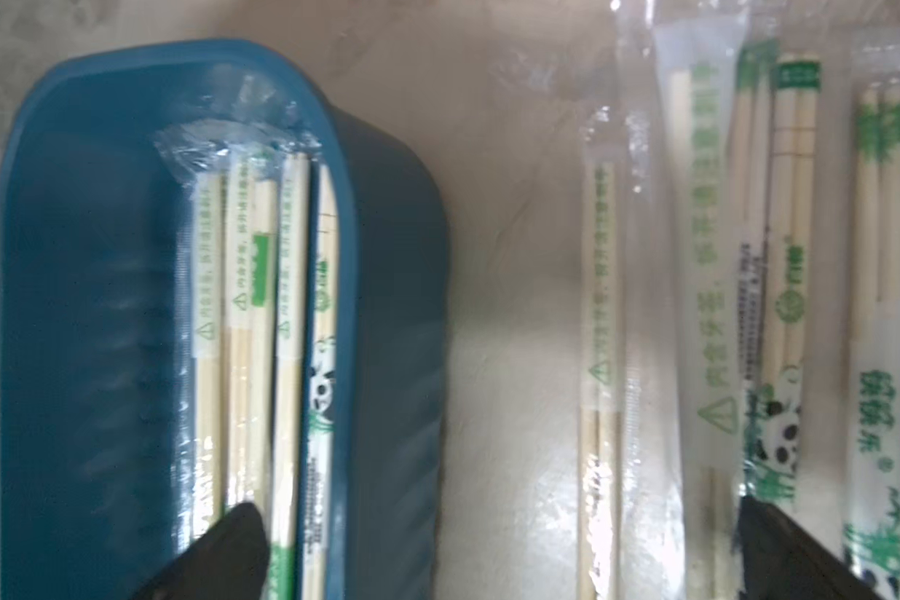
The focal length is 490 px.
<question>The teal storage box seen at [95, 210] — how much sideways and how much up or down to line up in inches?</question>
<answer>Left by 6.8 inches; up by 0.6 inches.</answer>
<question>Along the approach axis, how far is the teal storage box ahead of the jaws in inches?</question>
<answer>About 5.1 inches.</answer>
